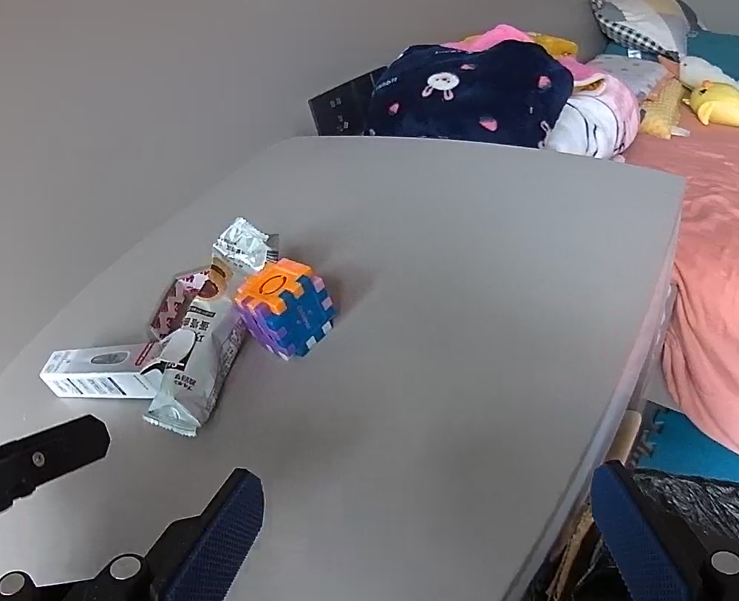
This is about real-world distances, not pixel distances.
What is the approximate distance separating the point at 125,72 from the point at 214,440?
424 millimetres

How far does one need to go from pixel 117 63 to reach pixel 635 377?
0.56m

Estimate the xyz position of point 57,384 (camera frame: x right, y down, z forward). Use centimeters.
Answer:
(-24.5, 5.6, 28.6)

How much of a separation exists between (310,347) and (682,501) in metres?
0.24

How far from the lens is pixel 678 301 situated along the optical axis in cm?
63.7

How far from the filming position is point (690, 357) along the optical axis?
66.4cm

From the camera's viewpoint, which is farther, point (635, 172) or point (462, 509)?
point (635, 172)

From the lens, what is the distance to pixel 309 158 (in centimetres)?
50.9

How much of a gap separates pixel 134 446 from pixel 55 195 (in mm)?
319

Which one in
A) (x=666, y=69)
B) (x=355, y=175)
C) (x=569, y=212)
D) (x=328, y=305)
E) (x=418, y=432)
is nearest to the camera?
(x=418, y=432)

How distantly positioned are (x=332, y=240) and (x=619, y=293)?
20.8 centimetres

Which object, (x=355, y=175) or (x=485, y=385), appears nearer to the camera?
(x=485, y=385)

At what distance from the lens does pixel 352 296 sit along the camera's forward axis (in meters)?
0.28

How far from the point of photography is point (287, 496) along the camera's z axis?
189 mm

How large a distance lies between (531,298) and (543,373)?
0.179 ft

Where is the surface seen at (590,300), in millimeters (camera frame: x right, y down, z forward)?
(121, -2, 228)

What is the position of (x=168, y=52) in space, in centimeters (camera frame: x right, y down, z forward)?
(-24.2, -29.3, 43.6)

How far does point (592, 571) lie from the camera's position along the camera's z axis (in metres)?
0.22

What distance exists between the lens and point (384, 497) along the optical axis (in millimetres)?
177

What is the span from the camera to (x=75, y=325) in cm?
38.5

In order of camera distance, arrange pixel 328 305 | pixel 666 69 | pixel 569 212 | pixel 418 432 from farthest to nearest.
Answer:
pixel 666 69 → pixel 569 212 → pixel 328 305 → pixel 418 432

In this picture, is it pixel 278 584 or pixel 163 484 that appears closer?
pixel 278 584

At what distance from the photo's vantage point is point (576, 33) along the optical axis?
1.25 m
